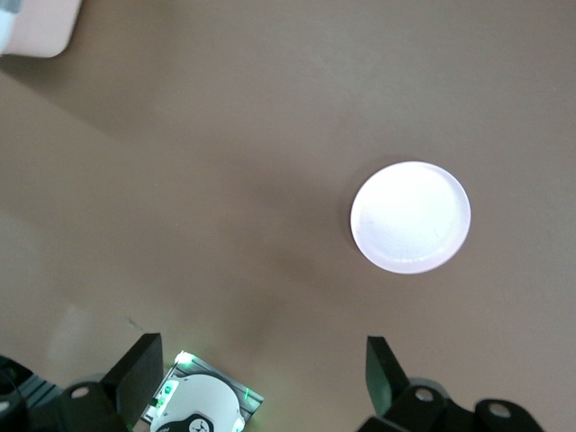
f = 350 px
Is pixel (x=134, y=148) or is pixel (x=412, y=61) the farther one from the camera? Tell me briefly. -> Of pixel (x=134, y=148) and pixel (x=412, y=61), the one sitting further away is pixel (x=134, y=148).
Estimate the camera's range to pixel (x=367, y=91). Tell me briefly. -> From where the picture was taken, pixel (x=367, y=91) is about 52.8 centimetres away.
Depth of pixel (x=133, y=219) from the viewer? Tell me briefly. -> From the lens, pixel (x=133, y=219) is about 63.5 centimetres away.
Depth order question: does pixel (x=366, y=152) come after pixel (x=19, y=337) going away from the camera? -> nope
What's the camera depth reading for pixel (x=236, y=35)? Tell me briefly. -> Measured from the camera, pixel (x=236, y=35) is 52.9 centimetres away.
